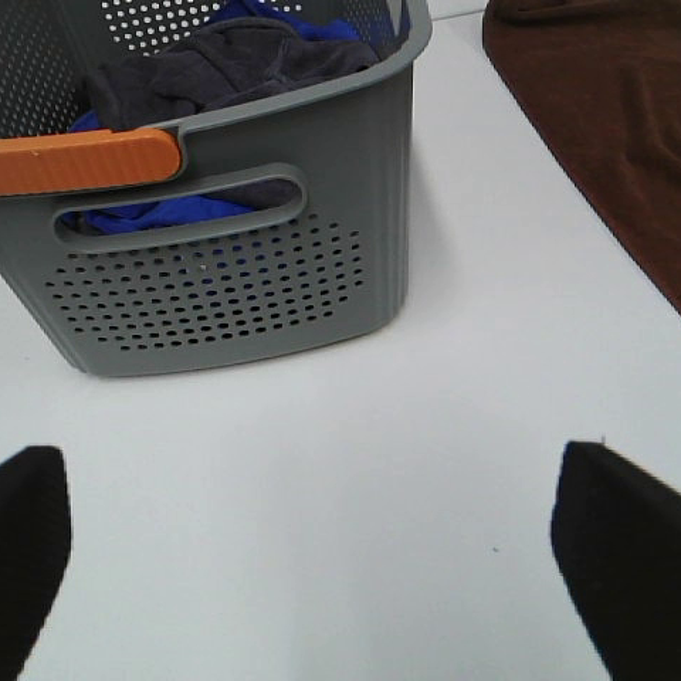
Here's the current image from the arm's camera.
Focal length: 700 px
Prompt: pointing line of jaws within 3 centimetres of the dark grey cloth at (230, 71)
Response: no

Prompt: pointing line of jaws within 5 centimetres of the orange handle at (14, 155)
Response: no

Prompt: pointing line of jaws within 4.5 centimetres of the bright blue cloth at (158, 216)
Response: no

